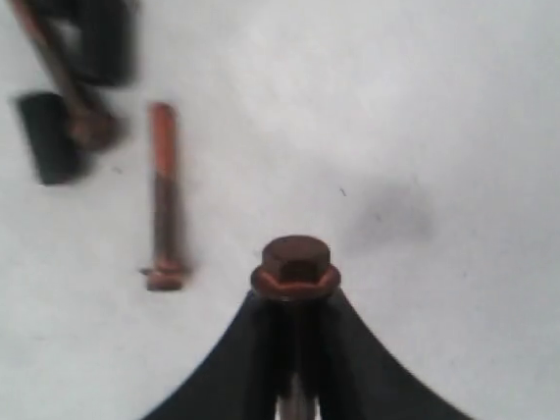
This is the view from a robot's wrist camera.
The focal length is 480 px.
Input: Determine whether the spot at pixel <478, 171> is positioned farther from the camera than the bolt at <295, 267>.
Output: yes
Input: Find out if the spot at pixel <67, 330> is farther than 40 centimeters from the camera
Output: no
